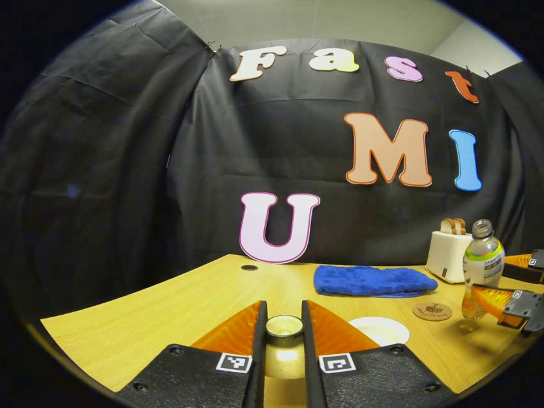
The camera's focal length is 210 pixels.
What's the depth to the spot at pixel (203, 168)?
Around 87.8 cm.

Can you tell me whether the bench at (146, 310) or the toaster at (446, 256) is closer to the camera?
The bench.

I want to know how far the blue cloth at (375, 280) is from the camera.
Around 44.6 cm.

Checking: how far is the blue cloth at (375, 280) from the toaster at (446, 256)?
Around 28.4 cm.

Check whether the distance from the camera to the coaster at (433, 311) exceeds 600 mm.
No.

